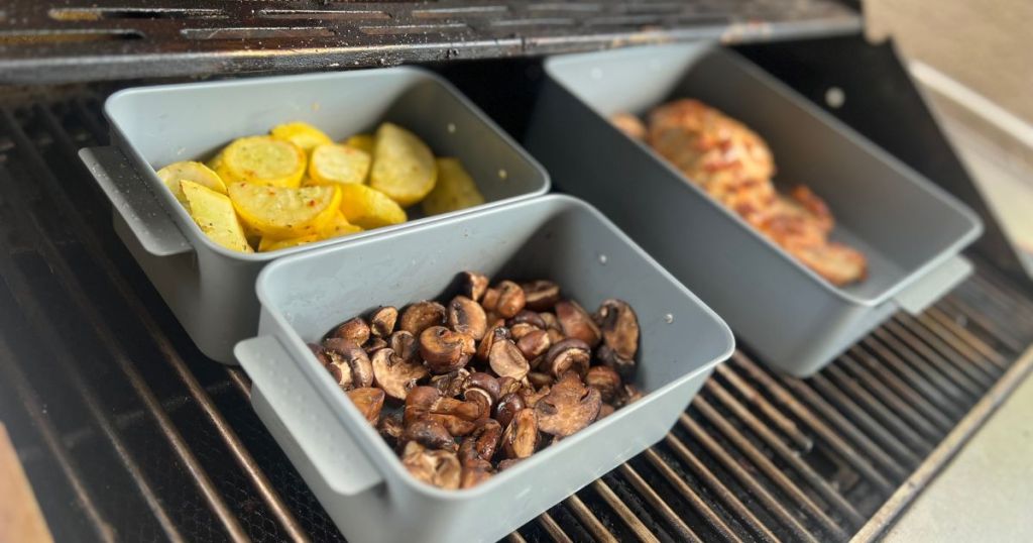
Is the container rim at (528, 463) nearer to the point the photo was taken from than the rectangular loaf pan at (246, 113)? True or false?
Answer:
True.
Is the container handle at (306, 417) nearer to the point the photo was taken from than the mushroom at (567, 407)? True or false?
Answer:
True.
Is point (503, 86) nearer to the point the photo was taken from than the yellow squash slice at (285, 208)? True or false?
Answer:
False.
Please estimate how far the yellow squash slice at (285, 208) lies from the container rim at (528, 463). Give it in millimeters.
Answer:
178 millimeters.
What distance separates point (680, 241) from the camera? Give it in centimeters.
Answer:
62.1 centimeters.
